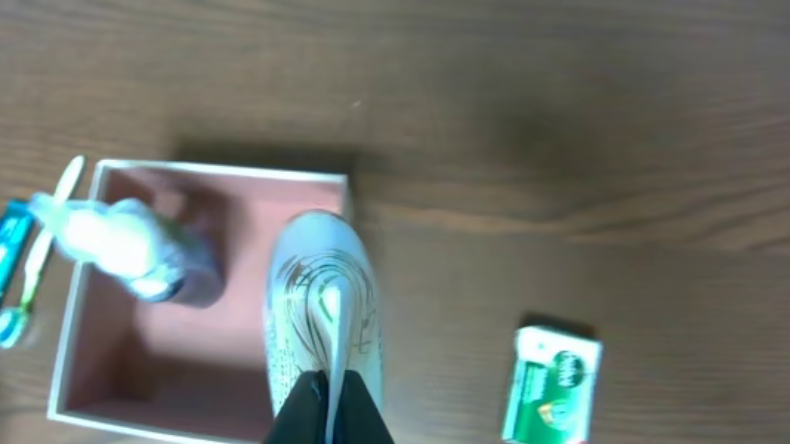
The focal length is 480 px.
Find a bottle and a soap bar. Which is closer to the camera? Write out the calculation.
Bottle: pixel (147, 250), depth ≈ 31.5 cm
Soap bar: pixel (558, 355), depth ≈ 35.9 cm
Depths: 31.5 < 35.9
Closer: bottle
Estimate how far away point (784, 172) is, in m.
0.391
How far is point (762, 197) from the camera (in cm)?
38.9
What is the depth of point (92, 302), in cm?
36.8
